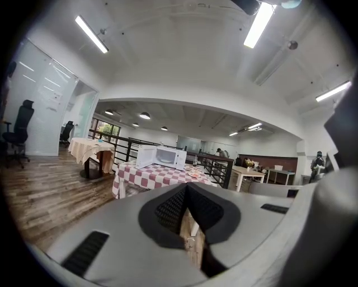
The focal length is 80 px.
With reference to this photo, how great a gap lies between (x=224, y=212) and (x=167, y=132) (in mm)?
5325

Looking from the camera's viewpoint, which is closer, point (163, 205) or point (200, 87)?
point (163, 205)

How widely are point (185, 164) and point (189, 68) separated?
8.190 feet

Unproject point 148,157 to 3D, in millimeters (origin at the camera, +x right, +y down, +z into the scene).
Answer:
(-394, 171, 981)

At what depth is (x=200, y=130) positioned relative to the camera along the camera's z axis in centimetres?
535.5

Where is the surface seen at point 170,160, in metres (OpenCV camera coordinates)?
(-0.149, 0.251, 1.159)

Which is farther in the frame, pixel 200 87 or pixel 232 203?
pixel 200 87

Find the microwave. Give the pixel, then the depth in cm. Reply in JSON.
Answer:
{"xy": [162, 157], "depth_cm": 116.3}

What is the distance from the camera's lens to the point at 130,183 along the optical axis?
2.390ft

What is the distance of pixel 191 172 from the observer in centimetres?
102.6

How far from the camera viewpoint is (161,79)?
6.536ft

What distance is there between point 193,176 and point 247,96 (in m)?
2.37

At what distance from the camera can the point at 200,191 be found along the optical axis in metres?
0.08

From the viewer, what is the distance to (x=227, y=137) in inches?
206.69

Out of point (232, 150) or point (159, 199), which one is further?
point (232, 150)

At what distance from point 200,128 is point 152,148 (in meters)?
4.70

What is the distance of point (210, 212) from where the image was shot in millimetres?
63

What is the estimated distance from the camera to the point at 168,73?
1.96m
